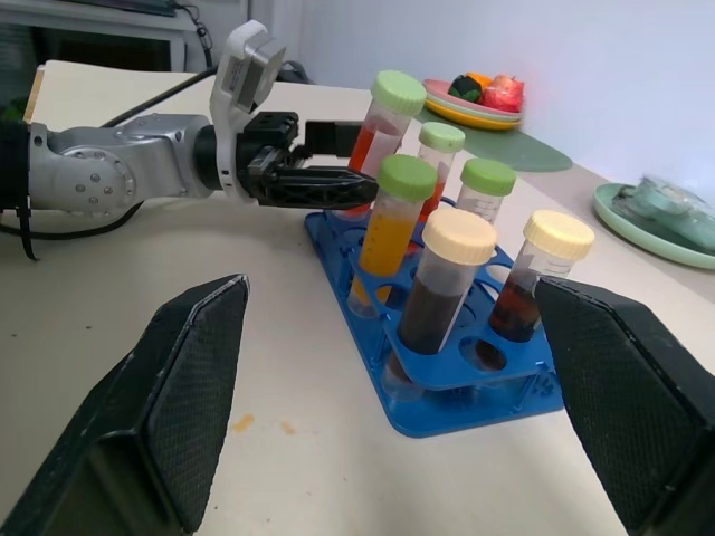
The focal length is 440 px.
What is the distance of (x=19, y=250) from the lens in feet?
1.011

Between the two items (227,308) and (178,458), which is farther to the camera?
(227,308)

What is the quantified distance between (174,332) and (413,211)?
21.6cm

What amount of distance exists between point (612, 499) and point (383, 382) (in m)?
0.195

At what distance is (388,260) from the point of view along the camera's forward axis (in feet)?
0.947

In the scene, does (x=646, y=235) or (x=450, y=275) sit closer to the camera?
(x=450, y=275)

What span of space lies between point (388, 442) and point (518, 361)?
88mm

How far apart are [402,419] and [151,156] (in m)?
0.239

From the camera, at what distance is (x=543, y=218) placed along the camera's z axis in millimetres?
237

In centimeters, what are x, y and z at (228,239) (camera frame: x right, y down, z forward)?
(-10.2, -2.2, 36.7)

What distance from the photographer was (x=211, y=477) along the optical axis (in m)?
0.076

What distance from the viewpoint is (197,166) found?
0.316m

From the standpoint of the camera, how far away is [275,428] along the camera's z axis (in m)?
0.232

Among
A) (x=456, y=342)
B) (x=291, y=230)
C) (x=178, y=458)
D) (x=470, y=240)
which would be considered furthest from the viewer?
(x=291, y=230)

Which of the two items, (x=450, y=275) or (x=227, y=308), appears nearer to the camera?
(x=227, y=308)

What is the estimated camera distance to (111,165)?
293mm

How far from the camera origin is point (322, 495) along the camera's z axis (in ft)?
0.681

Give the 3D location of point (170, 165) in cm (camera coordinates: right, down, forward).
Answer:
(-12.8, -7.1, 31.2)

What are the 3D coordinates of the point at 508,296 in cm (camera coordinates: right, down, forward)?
(9.2, 1.8, 25.8)

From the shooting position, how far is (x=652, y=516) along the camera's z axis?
0.064 m

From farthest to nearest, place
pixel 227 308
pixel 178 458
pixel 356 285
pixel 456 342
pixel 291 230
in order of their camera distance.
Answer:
pixel 291 230
pixel 356 285
pixel 456 342
pixel 227 308
pixel 178 458

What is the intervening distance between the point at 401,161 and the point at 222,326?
20.1 cm

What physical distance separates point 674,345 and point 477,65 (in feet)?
3.053
